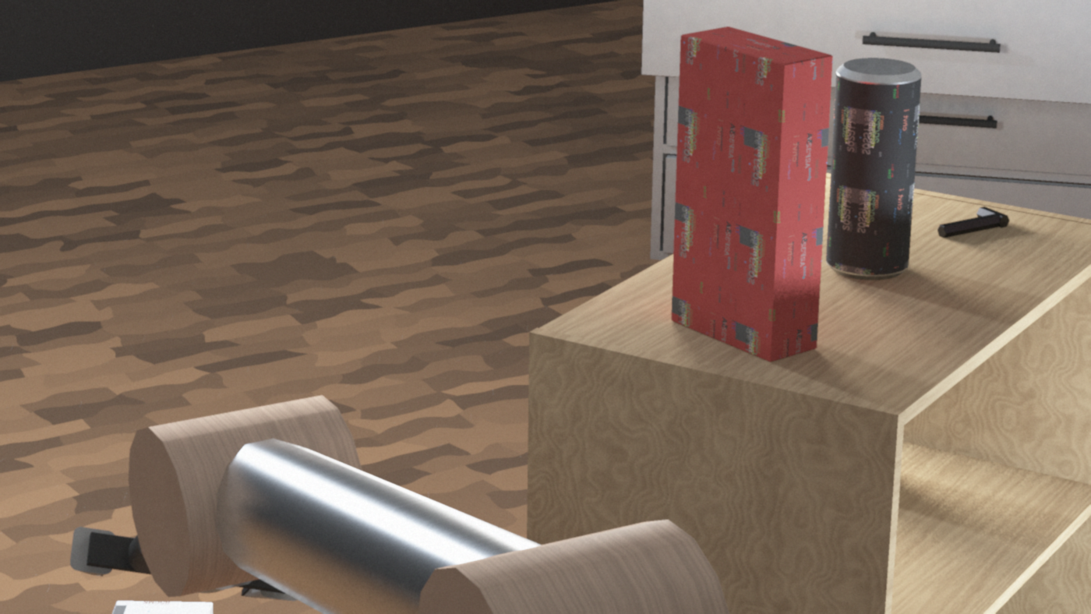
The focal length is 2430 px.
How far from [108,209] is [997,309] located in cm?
228.0

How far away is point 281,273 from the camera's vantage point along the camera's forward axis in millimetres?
3320

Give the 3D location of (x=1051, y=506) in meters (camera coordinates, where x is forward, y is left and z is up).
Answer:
(1.686, -0.350, -0.138)

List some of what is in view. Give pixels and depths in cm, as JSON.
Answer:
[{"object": "can", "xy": [873, 167], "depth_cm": 152.0}, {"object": "hex key", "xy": [975, 224], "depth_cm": 164.3}]

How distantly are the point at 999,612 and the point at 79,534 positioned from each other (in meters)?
0.672

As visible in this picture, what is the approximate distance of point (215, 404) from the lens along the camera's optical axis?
287.3 cm

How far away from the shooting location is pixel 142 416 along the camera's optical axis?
9.298 feet

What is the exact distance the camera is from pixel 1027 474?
173.6cm

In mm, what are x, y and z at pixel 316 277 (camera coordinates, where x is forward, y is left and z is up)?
(3307, 312, 40)

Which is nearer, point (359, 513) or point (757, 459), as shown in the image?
point (359, 513)

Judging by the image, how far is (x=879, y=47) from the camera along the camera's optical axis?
2.999m

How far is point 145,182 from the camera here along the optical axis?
3713 millimetres

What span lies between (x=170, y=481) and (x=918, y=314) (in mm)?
463

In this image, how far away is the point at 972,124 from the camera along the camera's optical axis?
10.487 ft

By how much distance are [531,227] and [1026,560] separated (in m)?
1.974

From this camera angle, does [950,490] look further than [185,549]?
Yes

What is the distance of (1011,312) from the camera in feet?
4.909

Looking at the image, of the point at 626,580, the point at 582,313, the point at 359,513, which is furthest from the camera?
the point at 582,313
